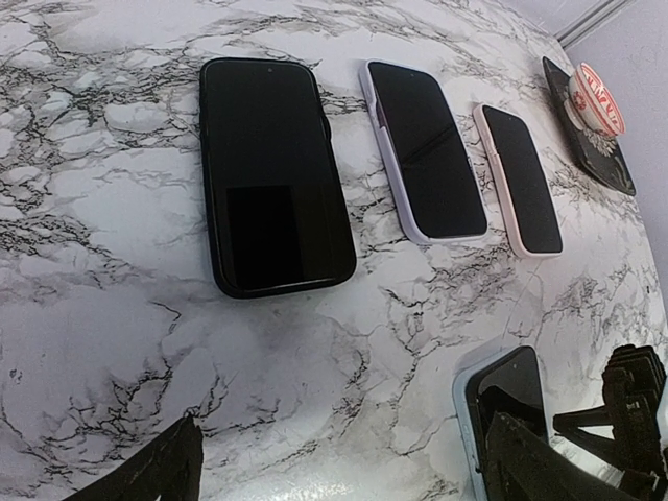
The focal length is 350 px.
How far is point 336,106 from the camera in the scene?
230mm

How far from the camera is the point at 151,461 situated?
0.07 m

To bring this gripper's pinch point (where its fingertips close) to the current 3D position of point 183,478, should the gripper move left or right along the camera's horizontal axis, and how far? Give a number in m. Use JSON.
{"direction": "left", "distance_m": 0.046}

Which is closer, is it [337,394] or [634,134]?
[337,394]

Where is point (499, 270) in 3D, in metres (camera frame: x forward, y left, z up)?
(0.253, -0.122, -0.010)

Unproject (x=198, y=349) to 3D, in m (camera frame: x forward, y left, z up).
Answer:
(0.156, 0.068, -0.044)

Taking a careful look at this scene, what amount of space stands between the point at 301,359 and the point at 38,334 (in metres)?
0.14

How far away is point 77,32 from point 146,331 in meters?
0.21

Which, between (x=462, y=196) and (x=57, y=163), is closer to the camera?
(x=57, y=163)

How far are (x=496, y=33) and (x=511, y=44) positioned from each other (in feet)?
0.11

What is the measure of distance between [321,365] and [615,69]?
2.674 feet

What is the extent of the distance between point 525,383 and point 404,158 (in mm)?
176

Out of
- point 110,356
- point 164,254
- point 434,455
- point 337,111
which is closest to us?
point 110,356

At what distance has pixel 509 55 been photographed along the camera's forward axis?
390mm

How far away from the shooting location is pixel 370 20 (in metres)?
0.28

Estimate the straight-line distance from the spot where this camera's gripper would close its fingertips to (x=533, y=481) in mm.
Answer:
54

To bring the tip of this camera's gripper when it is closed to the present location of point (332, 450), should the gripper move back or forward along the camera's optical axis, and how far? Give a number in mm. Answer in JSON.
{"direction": "forward", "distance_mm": 74}

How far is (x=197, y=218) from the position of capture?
6.77 inches

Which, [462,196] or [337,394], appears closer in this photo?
[337,394]

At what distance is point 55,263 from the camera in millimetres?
135

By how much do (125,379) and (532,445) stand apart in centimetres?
16.3

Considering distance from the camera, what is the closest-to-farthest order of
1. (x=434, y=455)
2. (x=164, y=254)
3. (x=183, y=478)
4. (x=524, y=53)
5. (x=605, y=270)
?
(x=183, y=478)
(x=164, y=254)
(x=434, y=455)
(x=605, y=270)
(x=524, y=53)

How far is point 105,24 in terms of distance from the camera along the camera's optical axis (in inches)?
6.81

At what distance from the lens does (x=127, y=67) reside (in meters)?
0.17

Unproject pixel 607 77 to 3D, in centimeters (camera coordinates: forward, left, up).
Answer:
(53.2, -56.9, 38.2)

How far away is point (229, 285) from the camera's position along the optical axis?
0.16 metres

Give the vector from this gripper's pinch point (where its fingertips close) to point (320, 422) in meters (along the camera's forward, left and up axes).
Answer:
(0.077, 0.011, -0.032)
